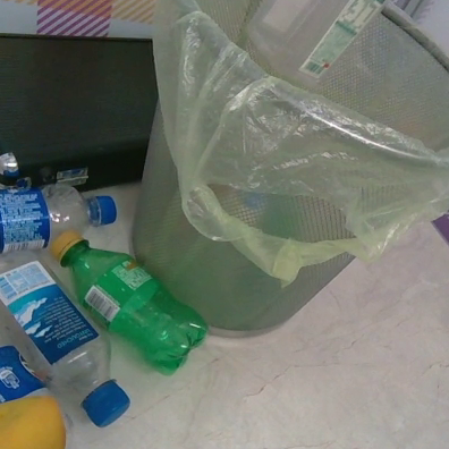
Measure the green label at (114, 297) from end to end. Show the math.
Physical size ≈ 5.3 cm
Endpoints: (98, 314), (143, 270)
Size in pixels = √((143 - 98)² + (314 - 270)²) = 63 px
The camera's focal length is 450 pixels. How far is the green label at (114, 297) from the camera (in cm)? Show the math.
Depth = focal length × physical size / size in pixels = 450 × 5.3 / 63 = 37.9 cm
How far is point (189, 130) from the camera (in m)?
0.257
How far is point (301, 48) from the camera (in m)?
0.320
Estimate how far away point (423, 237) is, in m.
0.734
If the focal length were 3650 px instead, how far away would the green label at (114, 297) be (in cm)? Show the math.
Depth = focal length × physical size / size in pixels = 3650 × 5.3 / 63 = 307.1 cm
